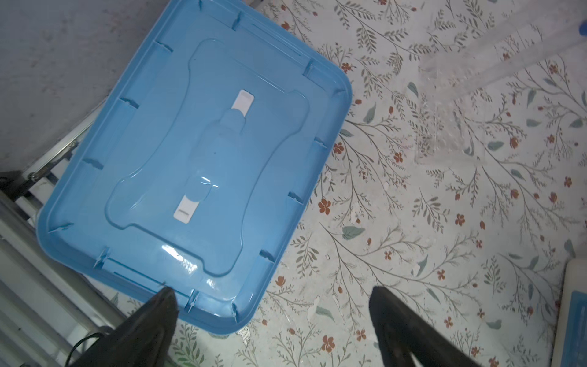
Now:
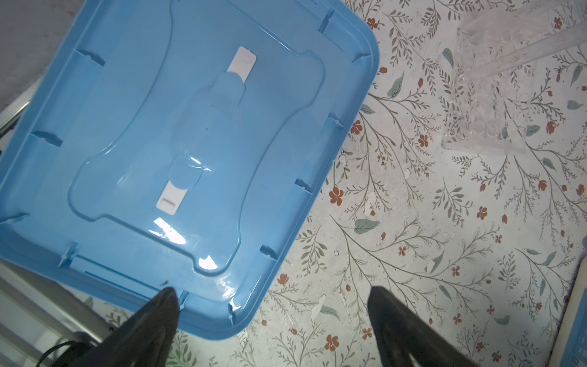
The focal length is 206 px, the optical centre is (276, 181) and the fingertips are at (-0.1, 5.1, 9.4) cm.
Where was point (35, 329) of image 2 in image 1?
[68, 324]
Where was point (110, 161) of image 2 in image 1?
[139, 180]
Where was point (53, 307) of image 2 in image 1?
[84, 304]
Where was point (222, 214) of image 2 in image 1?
[226, 222]
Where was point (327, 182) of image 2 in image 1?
[316, 194]
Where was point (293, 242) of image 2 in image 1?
[288, 247]
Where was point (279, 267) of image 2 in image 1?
[276, 269]
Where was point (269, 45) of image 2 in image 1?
[264, 87]
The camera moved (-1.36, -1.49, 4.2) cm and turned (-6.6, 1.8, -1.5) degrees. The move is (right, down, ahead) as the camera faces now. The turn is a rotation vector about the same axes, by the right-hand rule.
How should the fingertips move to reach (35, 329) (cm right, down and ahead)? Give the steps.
Match in image 1: (68, 324)
Lens distortion: small
Corrected for the turn = (68, 324) rotated by (6.6, -1.8, 1.5) degrees = (66, 290)
Disparity in y = 290 − 329 = -39 px
Pixels from centre = 290 − 181 = 109 px
Depth = (focal length × move down − pixels from centre × move ahead) / disparity = (206 × (-1.49) − 109 × 4.2) / (-39) = (-306.94 − 457.8) / (-39) = -764.74 / (-39) = 19.6 cm
Right of the camera ≈ -23.1 cm
Down from the camera ≈ 13.3 cm
From the fingertips = (right, down, depth) − fingertips = (-23.1, 13.3, 19.6) − (-0.1, 5.1, 9.4) = (-23.0, 8.2, 10.2) cm
Between the fingers? no
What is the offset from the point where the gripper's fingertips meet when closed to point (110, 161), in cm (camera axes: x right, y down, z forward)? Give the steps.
Match in image 1: (139, 180)
Lens distortion: small
Corrected for the turn = (139, 180) rotated by (6.6, -1.8, 1.5) degrees = (129, 152)
Disparity in x = 129 − 110 = 19 px
Pixels from centre = 129 − 276 = -147 px
Depth = (focal length × move right − pixels from centre × move ahead) / disparity = (206 × (-1.36) − (-147) × 4.2) / 19 = (-280.16 − (-617.4)) / 19 = 337.24 / 19 = 17.7 cm
Right of the camera = (x − centre x) × depth / focal length = (110 − 276) × 17.7 / 206 = -14.3 cm
Down from the camera = (y − centre y) × depth / focal length = (161 − 181) × 17.7 / 206 = -1.7 cm
From the fingertips = (right, down, depth) − fingertips = (-14.3, -1.7, 17.7) − (-0.1, 5.1, 9.4) = (-14.2, -6.8, 8.3) cm
Between the fingers? no
